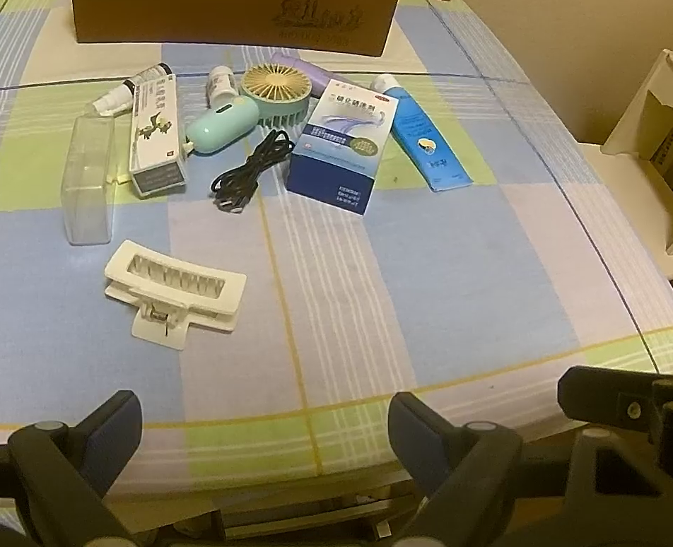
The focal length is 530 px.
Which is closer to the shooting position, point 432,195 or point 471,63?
point 432,195

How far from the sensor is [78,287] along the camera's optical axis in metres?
0.32

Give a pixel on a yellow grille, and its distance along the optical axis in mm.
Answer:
(276, 82), 445 mm

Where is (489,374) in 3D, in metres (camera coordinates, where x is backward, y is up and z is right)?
(-0.347, -0.068, 0.106)

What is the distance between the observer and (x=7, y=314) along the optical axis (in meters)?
0.29

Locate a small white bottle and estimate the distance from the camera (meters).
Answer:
(221,83), 0.443 meters

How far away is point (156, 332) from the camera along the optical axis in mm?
306

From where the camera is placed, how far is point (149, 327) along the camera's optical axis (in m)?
0.30

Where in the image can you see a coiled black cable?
[252, 172]

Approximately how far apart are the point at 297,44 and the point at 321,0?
0.06 metres

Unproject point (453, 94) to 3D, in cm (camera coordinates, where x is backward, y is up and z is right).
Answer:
(-55.2, 19.6, 13.3)

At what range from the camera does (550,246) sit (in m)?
0.44

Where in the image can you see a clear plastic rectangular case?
(89, 179)

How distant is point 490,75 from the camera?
0.60 m

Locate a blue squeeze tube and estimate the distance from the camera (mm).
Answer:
(421,132), 476 mm

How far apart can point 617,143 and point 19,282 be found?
1.29 metres

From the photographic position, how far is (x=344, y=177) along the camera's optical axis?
386 mm

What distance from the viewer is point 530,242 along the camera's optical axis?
1.423ft

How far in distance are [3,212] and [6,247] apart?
0.121 ft

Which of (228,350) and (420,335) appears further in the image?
(420,335)

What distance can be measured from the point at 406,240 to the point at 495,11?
0.88m
